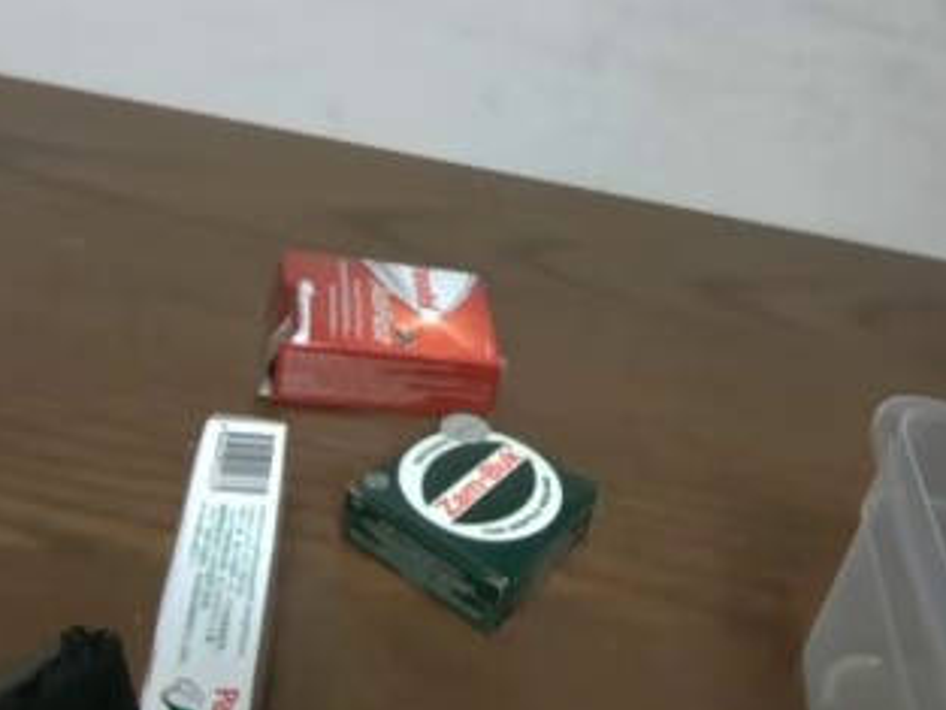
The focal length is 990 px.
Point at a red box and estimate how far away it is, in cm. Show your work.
Location: (382, 327)
Edge pixels: (275, 323), (497, 348)
Apparent span = sqrt((497 - 275)**2 + (348 - 323)**2) = 223 px
Real span ~ 8.7 cm
Depth = focal length * real span / apparent span = 990 * 8.7 / 223 = 38.6 cm
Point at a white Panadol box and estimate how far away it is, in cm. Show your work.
Location: (210, 642)
Edge pixels: (155, 635), (262, 655)
Apparent span = sqrt((262 - 155)**2 + (655 - 635)**2) = 109 px
Real span ~ 2.5 cm
Depth = focal length * real span / apparent span = 990 * 2.5 / 109 = 22.7 cm
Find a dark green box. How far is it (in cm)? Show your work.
Location: (469, 515)
Edge pixels: (396, 462), (554, 567)
Apparent span = sqrt((554 - 396)**2 + (567 - 462)**2) = 190 px
Real span ~ 6.4 cm
Depth = focal length * real span / apparent span = 990 * 6.4 / 190 = 33.3 cm
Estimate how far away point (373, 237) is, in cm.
50.9
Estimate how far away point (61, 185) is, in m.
0.478
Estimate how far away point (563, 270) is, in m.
0.530
